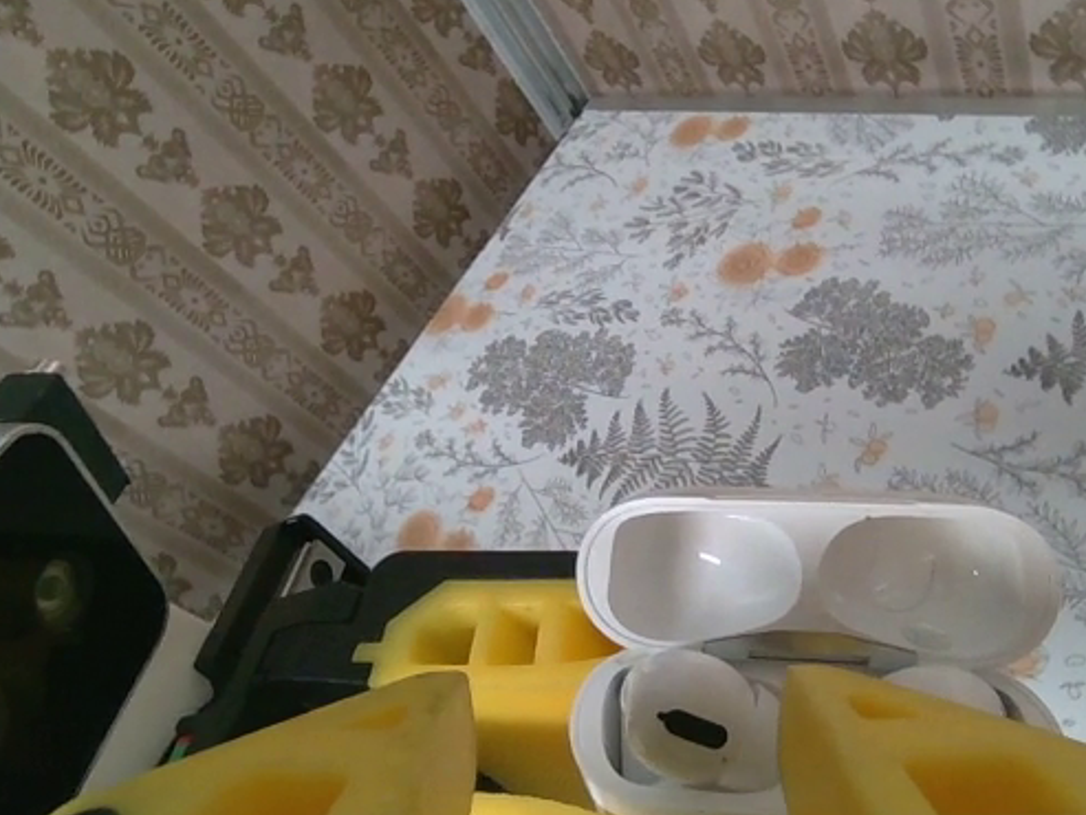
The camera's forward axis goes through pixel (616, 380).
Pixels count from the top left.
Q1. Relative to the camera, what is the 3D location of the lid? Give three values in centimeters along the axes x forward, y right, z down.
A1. [10.8, 4.1, 2.5]

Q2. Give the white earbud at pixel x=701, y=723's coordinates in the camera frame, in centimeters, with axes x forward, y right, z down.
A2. [10.5, 1.0, 4.2]

